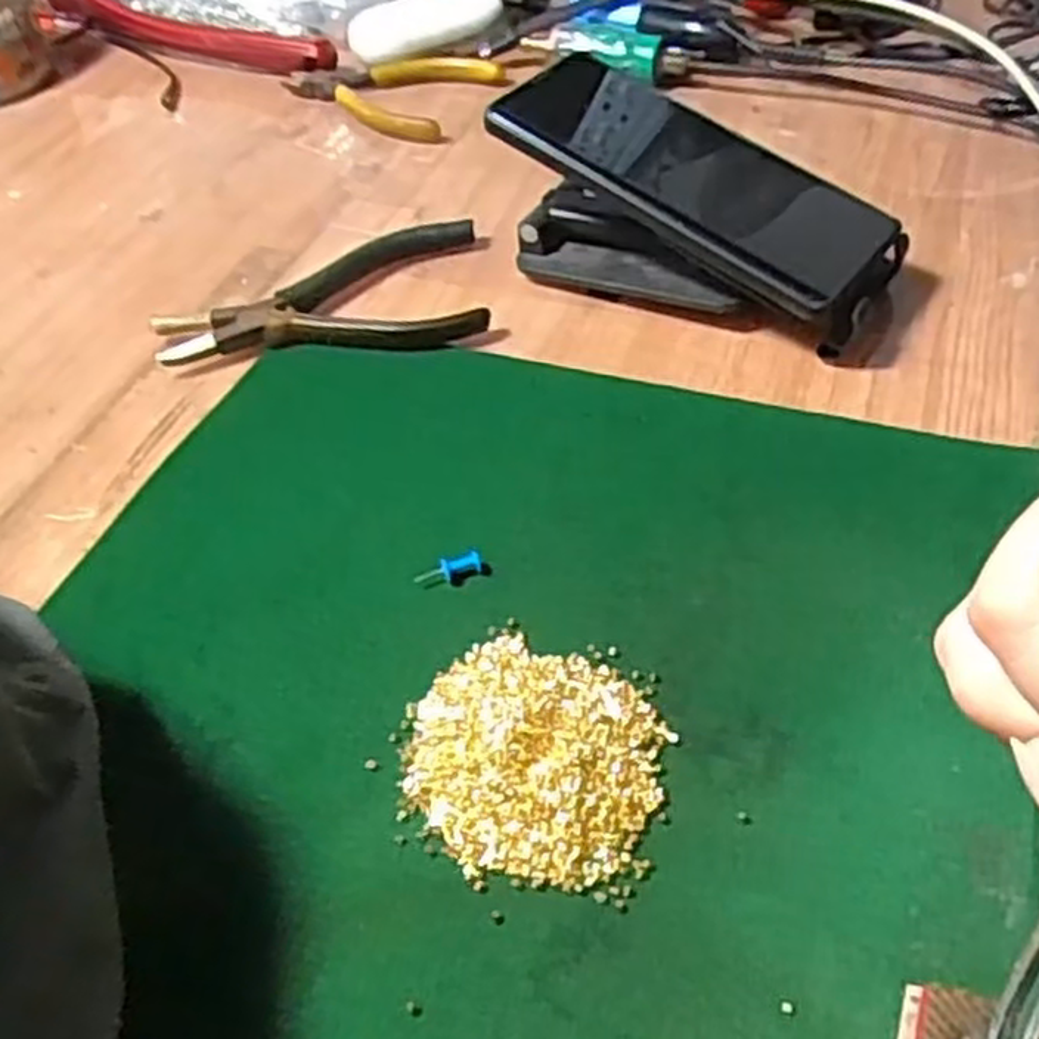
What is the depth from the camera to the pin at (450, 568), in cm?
34.8
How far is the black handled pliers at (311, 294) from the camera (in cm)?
46.0
